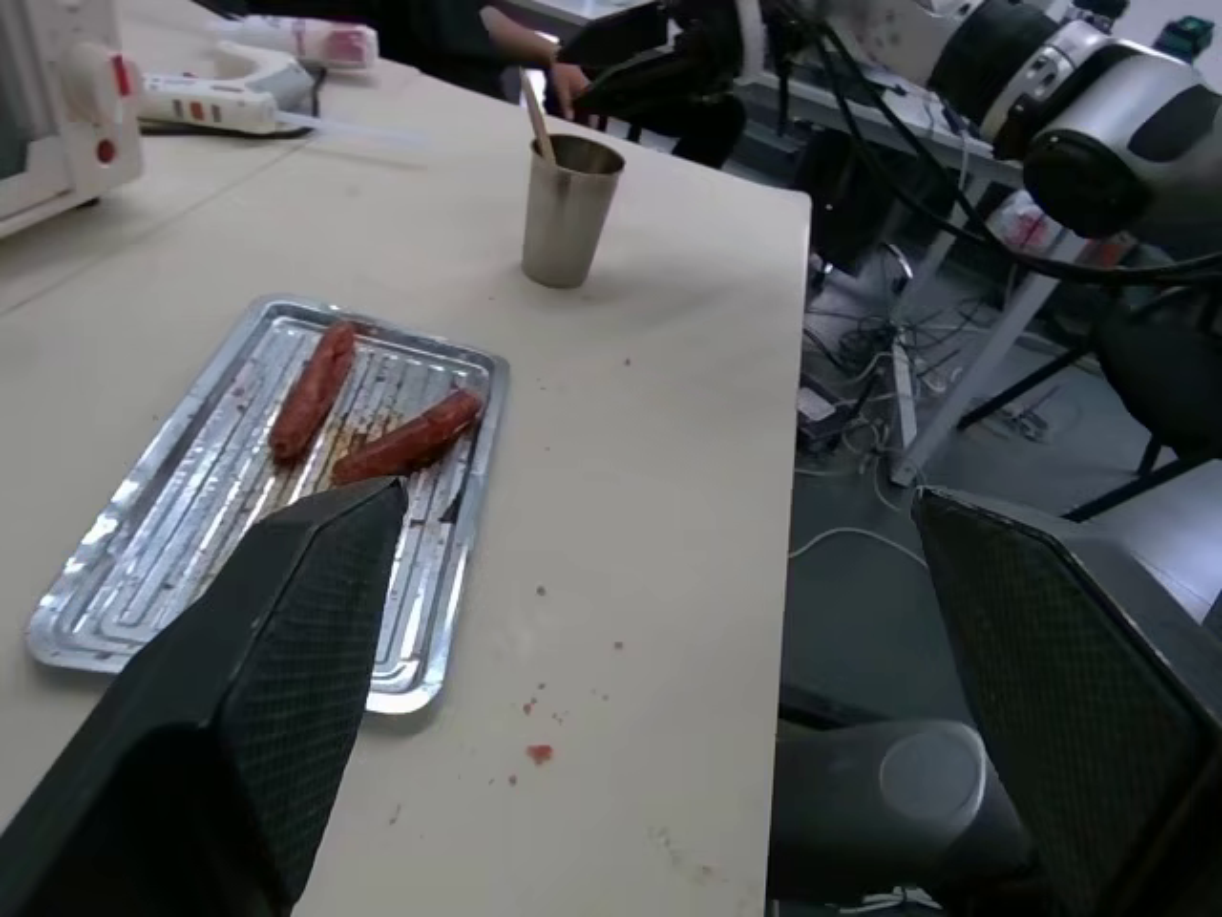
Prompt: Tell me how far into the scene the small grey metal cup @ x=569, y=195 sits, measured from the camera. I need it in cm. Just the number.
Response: 46

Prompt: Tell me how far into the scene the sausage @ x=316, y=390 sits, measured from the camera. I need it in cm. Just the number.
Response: 35

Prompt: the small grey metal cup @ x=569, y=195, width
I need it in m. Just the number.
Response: 0.05

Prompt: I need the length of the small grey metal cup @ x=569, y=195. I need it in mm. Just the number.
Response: 104

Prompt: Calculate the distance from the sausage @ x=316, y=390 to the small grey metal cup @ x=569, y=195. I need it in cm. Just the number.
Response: 21

